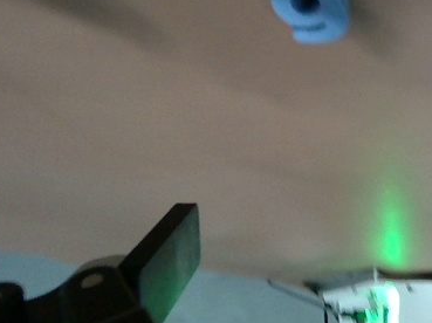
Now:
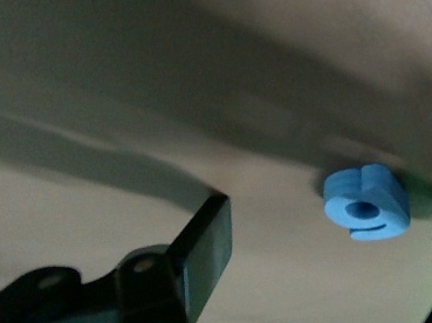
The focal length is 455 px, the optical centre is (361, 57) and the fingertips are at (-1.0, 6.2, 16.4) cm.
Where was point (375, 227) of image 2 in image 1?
[315, 26]
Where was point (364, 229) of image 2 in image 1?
[305, 28]
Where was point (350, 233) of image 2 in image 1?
[293, 32]
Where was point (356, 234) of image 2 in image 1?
[297, 34]
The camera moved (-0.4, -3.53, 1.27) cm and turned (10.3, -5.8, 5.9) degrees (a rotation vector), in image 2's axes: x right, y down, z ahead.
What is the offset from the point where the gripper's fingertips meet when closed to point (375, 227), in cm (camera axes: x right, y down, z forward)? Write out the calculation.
In image 1: (315, 26)
Lens distortion: small
Without the rotation = (315, 26) rotated by (-10.3, 5.8, -5.9) degrees = (362, 110)
Shift in y = 110 - 227 = -117 px
Pixels from centre = 110 - 57 = 53 px
Depth = (focal length * move down - pixels from centre * move ahead) / shift = (455 * (-3.53) - 53 * 1.27) / (-117) = (-1606.15 - 67.31) / (-117) = -1673.46 / (-117) = 14.3 cm
Right of the camera = (x - centre x) * depth / focal length = (375 - 361) * 14.3 / 455 = 0.4 cm
Down from the camera = (y - centre y) * depth / focal length = (227 - 57) * 14.3 / 455 = 5.3 cm
Offset = (right, down, depth) - fingertips = (0.4, 5.3, 14.3) - (-1.0, 6.2, 16.4) = (1.4, -0.9, -2.1) cm
Between the fingers? yes
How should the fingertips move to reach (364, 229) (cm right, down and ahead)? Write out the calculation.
In image 1: (305, 28)
Lens distortion: small
Without the rotation = (305, 28) rotated by (-10.3, 5.8, -5.9) degrees = (353, 113)
Shift in y = 113 - 229 = -116 px
Pixels from centre = 113 - 57 = 56 px
Depth = (focal length * move down - pixels from centre * move ahead) / shift = (455 * (-3.53) - 56 * 1.27) / (-116) = (-1606.15 - 71.12) / (-116) = -1677.27 / (-116) = 14.5 cm
Right of the camera = (x - centre x) * depth / focal length = (364 - 361) * 14.5 / 455 = 0.1 cm
Down from the camera = (y - centre y) * depth / focal length = (229 - 57) * 14.5 / 455 = 5.5 cm
Offset = (right, down, depth) - fingertips = (0.1, 5.5, 14.5) - (-1.0, 6.2, 16.4) = (1.1, -0.7, -1.9) cm
Between the fingers? yes
